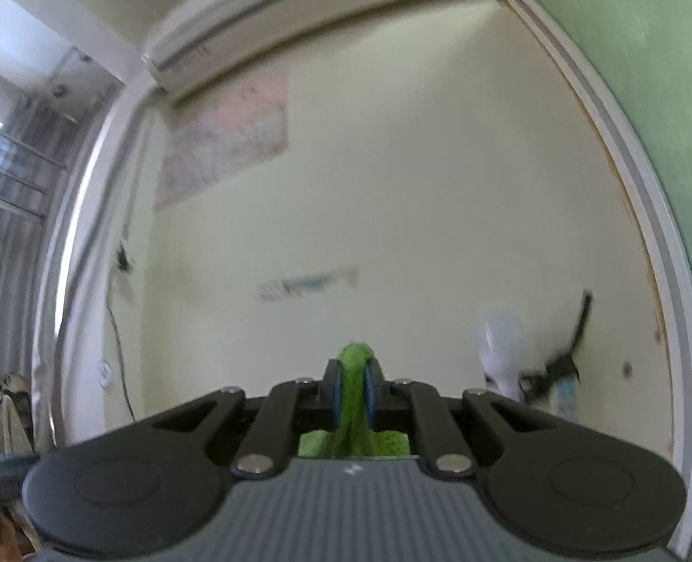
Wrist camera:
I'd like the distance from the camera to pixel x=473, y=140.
Maybe 66.4 centimeters.
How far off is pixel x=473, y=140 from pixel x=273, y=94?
Estimated: 66.4 centimeters.
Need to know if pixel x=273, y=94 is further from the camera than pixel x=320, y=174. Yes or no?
Yes.
